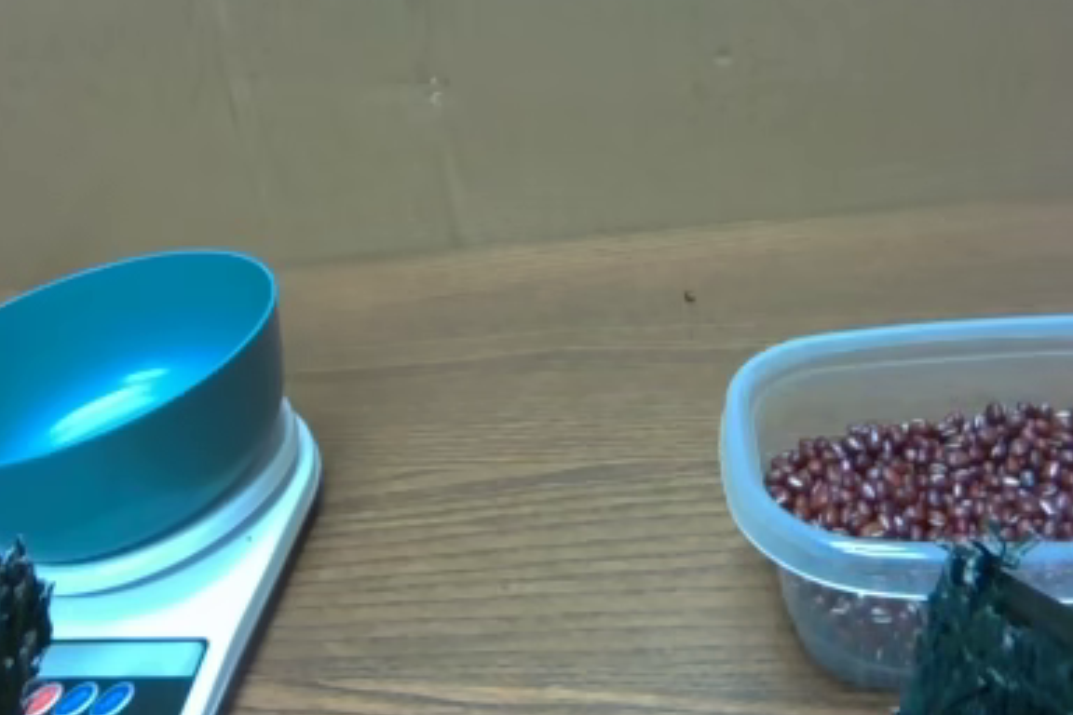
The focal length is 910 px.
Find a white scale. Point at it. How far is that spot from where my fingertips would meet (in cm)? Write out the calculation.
Where the fingertips would meet: pixel (488, 602), depth ~ 9.5 cm
White scale: pixel (157, 607), depth ~ 34.1 cm
Forward = object depth - fingertip depth = 34.1 - 9.5 = 24.6 cm
Right of the fingertips ~ -12.5 cm
Down from the fingertips ~ 9.3 cm
Total distance = sqrt(forward**2 + right**2 + down**2) = sqrt(24.6**2 + (-12.5)**2 + 9.3**2) = 29.1 cm
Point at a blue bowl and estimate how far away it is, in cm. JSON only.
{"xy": [152, 347], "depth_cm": 45.3}
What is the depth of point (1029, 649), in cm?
7.7
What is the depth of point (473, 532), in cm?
38.2
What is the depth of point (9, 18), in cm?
63.7
